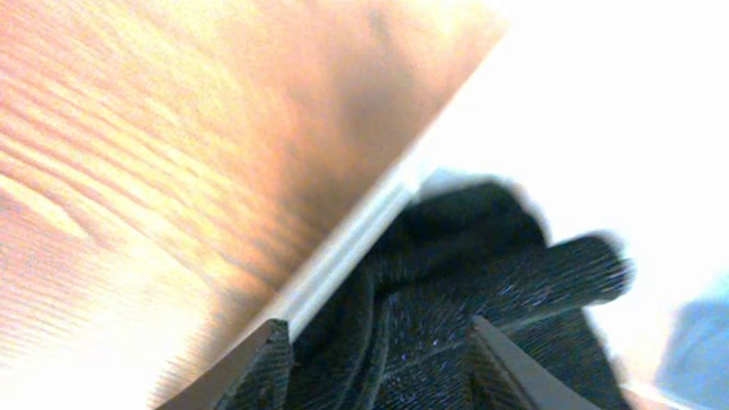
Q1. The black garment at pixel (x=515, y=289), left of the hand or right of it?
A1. right

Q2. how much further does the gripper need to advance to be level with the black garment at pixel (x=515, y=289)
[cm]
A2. 10.3

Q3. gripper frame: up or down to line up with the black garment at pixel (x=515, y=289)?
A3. down

